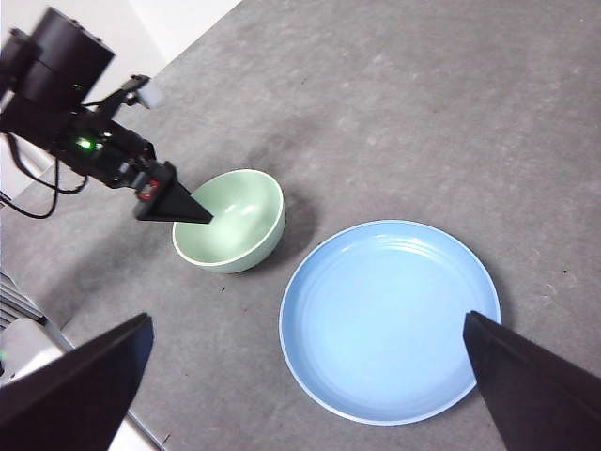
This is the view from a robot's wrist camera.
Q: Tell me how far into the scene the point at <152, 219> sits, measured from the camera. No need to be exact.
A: 45 centimeters
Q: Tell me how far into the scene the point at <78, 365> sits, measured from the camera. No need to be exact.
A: 9 centimeters
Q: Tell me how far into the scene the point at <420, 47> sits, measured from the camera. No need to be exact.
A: 65 centimeters
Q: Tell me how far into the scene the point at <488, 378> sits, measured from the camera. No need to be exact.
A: 11 centimeters
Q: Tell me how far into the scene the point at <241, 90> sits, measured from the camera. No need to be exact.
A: 73 centimeters
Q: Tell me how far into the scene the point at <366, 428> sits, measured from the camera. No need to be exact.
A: 36 centimeters
